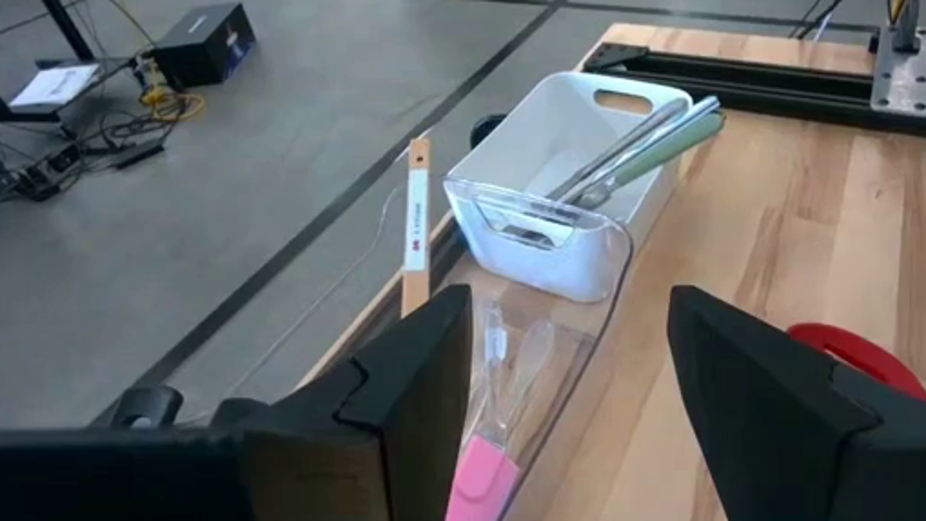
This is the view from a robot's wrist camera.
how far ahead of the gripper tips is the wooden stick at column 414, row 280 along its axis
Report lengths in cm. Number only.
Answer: 23.0
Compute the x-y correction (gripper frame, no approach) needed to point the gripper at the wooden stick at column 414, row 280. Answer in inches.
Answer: 3.0 to the left and 4.4 down
